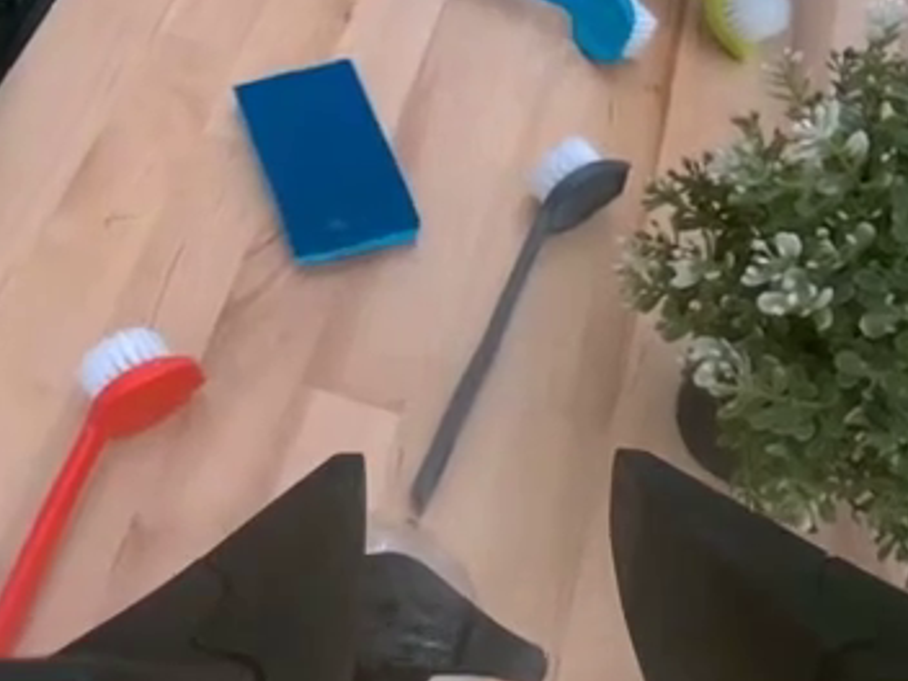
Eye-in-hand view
1. What's the minimum gripper opening that fits around the blue sponge at pixel (339, 192) in mm? Leave out the unit.
62
2. how far apart the blue dish brush at pixel (615, 27) and the blue sponge at pixel (339, 192)
Measure in mm. Leave out the unit.
183
3. Where along the depth axis is the blue dish brush at pixel (615, 27), counting from the camera in mm? Leave out the unit.
453
